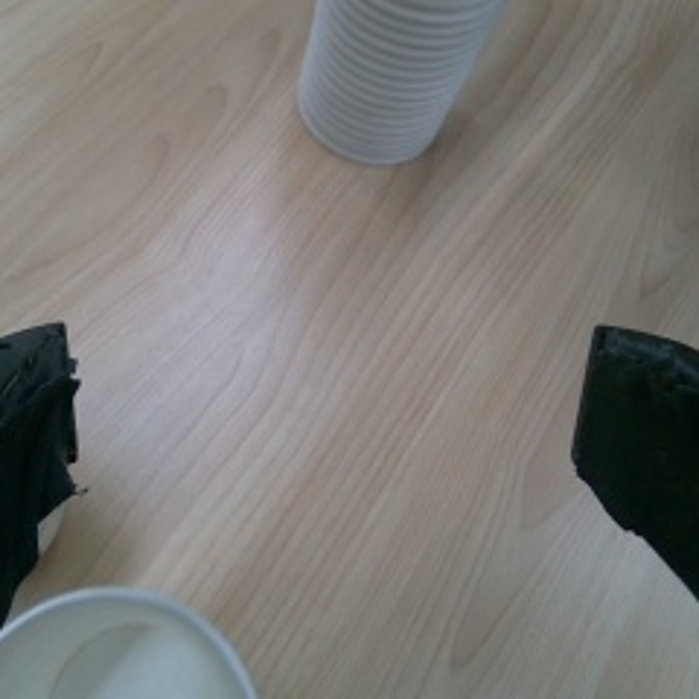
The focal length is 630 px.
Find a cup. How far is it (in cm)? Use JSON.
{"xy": [391, 50], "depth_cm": 24.0}
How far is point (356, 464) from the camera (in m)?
0.244
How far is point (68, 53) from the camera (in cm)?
31.2
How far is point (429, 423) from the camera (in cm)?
25.3
